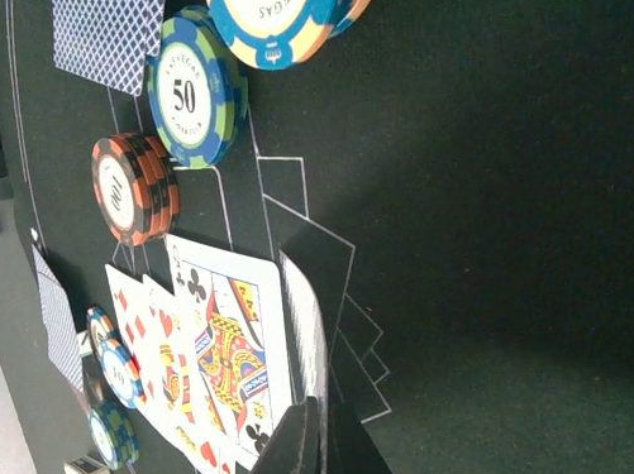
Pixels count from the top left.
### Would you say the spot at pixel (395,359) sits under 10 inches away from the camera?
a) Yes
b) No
a

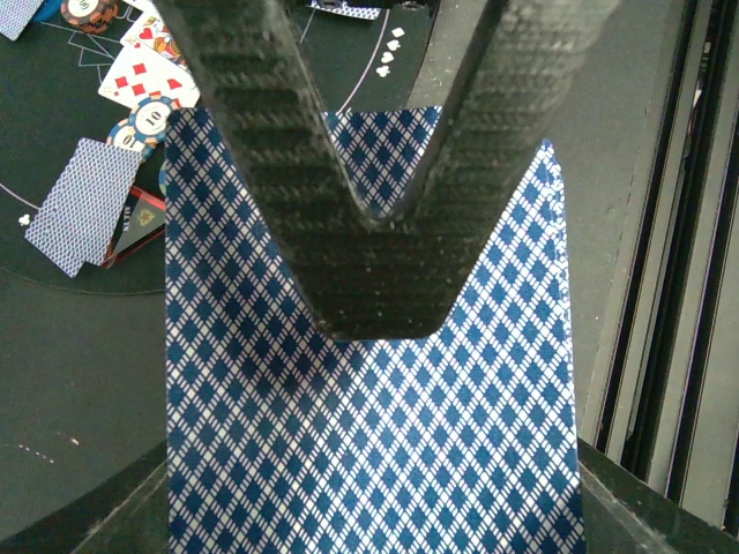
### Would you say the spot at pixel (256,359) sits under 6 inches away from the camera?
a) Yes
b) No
a

